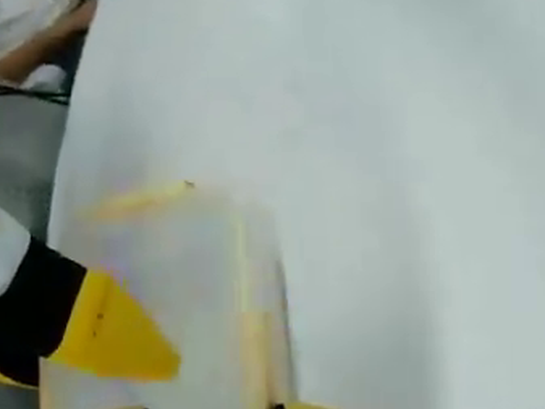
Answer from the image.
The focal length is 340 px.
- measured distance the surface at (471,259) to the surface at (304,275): 0.099 meters
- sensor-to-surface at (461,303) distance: 0.162 meters
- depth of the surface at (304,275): 0.190 meters
